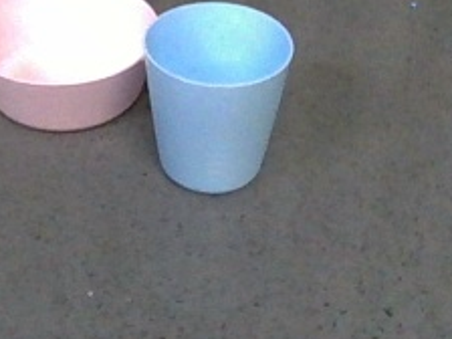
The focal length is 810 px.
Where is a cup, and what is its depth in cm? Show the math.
Location: (220, 55)
Opposite edges: (219, 3), (219, 192)
Span in the image = 192 - 3 = 189 px
Real span ~ 10.4 cm
Distance = focal length * real span / span in the image = 810 * 10.4 / 189 = 44.6 cm
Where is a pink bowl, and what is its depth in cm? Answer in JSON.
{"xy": [55, 45], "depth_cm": 55.0}
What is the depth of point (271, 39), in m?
0.43
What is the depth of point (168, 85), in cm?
39.9
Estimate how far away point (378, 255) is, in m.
0.40
